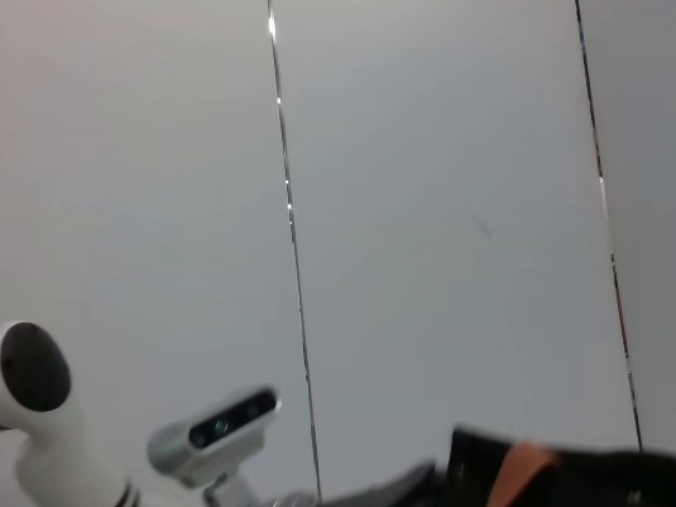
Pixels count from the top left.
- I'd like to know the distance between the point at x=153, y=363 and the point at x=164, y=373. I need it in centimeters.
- 1.6 cm
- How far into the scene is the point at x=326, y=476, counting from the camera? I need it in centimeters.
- 84.0 cm
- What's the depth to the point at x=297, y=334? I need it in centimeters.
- 85.1 cm
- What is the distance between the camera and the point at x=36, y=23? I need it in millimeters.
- 834 mm
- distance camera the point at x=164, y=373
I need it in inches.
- 32.2 in
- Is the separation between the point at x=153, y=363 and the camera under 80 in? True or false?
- true
